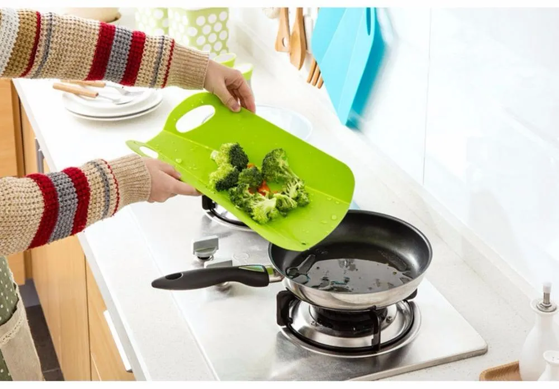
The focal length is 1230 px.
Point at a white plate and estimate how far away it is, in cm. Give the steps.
Location: (113, 108)
Endpoints: (65, 107), (160, 101)
Span in pixels = √((160 − 65)² + (107 − 101)²) = 95 px
Real span ≈ 18.9 cm
Depth = focal length × real span ÷ span in pixels = 1230 × 18.9 ÷ 95 = 244.7 cm
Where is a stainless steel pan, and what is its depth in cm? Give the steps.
Location: (335, 266)
Endpoints: (154, 286), (431, 255)
Span in pixels = √((431 − 154)² + (286 − 255)²) = 279 px
Real span ≈ 42.4 cm
Depth = focal length × real span ÷ span in pixels = 1230 × 42.4 ÷ 279 = 186.9 cm
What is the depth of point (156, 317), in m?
1.885
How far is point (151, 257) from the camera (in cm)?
201.7
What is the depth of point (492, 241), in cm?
192.6
